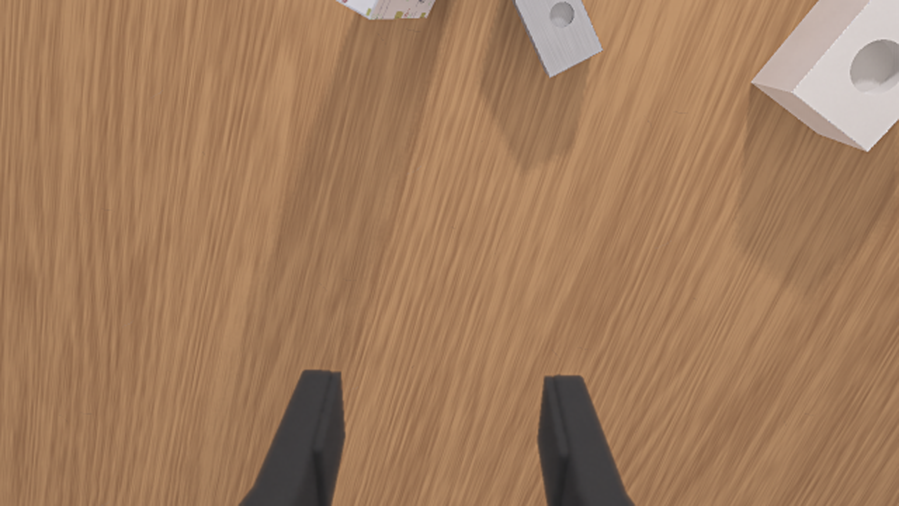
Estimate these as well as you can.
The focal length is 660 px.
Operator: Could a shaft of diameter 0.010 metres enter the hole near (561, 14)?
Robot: yes
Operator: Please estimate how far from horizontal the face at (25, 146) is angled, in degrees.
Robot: 0
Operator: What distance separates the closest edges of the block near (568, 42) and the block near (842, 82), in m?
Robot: 0.116
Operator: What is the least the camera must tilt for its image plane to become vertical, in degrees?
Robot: 70
